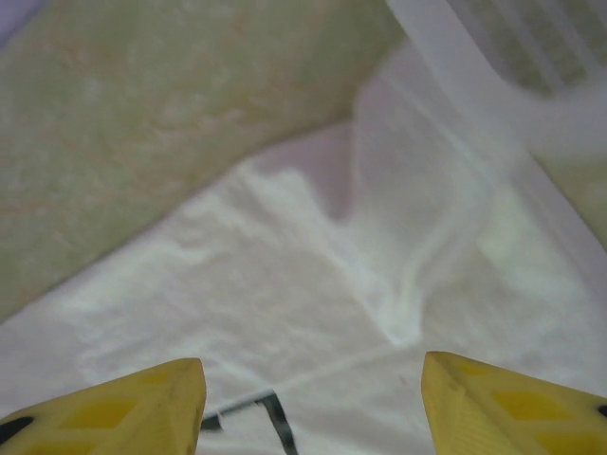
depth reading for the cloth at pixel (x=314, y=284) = 227 mm.
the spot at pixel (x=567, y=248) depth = 179 mm.
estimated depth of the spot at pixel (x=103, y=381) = 285 mm.
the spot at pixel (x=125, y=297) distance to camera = 284 mm.
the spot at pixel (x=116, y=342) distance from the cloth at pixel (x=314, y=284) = 171 mm.
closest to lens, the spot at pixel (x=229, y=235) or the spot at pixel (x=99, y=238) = The spot at pixel (x=229, y=235).
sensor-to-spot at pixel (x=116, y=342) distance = 284 mm.
